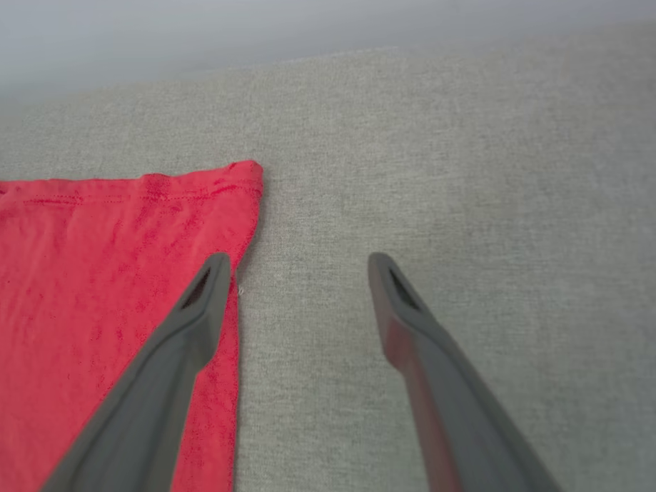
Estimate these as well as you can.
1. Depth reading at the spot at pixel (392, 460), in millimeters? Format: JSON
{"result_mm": 157}
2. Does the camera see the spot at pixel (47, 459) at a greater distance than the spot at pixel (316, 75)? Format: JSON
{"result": false}
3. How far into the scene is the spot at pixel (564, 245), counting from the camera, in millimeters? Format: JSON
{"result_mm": 181}
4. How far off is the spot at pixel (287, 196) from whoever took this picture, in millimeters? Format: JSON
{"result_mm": 207}
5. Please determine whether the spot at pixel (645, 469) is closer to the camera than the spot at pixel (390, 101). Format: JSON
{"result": true}
